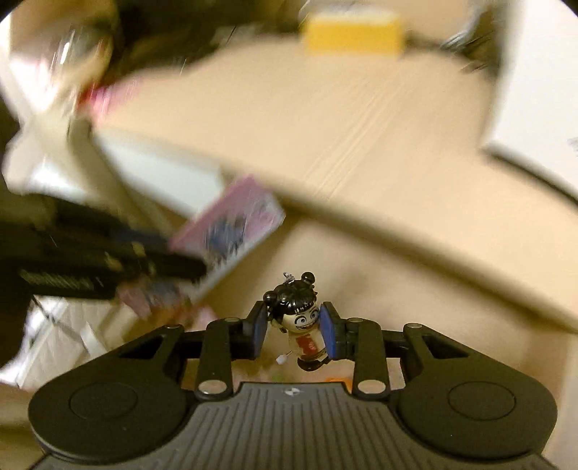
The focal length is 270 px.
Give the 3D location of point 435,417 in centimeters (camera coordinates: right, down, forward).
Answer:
(3.1, 3.6, 4.1)

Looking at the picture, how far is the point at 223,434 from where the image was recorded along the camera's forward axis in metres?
0.041

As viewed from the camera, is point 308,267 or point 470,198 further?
point 308,267

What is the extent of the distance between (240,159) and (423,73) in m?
0.359

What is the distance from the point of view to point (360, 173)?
0.695 feet

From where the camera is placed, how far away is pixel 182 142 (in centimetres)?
29.6

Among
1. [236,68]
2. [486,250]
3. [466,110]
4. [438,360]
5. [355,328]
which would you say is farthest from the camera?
[236,68]

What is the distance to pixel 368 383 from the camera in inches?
2.25

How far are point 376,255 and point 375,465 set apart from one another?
27.7cm

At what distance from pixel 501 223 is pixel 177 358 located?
0.242m

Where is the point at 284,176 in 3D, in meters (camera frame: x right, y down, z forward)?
(-0.001, -0.057, 0.224)

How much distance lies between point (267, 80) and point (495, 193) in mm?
360

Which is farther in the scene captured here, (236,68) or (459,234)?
(236,68)

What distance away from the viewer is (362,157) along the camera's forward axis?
0.730 feet

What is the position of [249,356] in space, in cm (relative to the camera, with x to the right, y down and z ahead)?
(-1.4, 4.2, 9.3)

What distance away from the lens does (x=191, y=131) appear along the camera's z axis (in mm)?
309

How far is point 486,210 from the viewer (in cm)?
17.7

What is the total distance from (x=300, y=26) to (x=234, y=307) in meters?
0.713

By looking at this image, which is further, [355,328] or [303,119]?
[303,119]

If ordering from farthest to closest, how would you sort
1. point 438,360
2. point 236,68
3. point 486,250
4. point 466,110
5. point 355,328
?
point 236,68
point 466,110
point 486,250
point 355,328
point 438,360

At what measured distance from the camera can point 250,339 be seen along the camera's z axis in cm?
9.4

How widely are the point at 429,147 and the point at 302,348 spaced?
214mm

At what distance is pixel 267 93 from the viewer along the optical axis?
336mm
